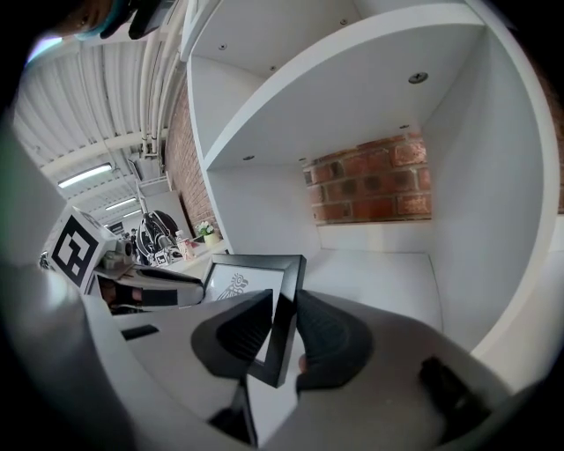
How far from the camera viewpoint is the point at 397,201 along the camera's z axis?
26.5 cm

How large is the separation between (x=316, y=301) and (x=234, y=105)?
301 mm

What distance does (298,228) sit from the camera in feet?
0.943

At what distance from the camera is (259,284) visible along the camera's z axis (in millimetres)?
124

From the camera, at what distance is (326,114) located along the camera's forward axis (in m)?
0.093

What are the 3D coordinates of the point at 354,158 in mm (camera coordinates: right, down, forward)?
(177, -166, 297)

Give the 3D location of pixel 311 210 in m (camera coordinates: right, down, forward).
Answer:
(0.066, -0.033, 0.329)

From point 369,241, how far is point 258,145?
283 mm

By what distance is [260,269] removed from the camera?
0.431 ft

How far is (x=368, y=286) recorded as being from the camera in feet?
0.595

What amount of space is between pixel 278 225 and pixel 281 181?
0.086 meters

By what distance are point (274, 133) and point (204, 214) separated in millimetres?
1297

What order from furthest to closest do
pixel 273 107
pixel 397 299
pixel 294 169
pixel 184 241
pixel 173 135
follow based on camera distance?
pixel 173 135 → pixel 184 241 → pixel 294 169 → pixel 397 299 → pixel 273 107

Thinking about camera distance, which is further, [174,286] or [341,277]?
[341,277]

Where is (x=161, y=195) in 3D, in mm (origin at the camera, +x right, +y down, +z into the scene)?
(-1725, -383, 1452)

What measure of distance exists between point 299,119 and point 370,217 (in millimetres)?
319

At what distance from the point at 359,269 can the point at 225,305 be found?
23.9cm

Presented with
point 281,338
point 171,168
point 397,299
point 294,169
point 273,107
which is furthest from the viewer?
point 171,168

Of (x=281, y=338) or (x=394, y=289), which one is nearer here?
(x=281, y=338)

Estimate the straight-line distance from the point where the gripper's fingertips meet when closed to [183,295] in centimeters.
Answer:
11.7

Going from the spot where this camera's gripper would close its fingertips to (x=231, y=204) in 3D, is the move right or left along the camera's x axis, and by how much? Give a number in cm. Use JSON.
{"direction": "left", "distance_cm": 6.9}

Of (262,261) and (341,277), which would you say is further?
(341,277)

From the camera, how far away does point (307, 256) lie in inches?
12.03

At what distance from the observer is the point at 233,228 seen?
7.15 inches

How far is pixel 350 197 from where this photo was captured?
34.0cm

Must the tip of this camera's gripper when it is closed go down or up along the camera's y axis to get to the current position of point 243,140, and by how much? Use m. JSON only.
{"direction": "up", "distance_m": 0.131}

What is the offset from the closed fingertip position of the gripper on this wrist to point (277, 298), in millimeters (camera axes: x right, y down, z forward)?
(0, 15, 4)
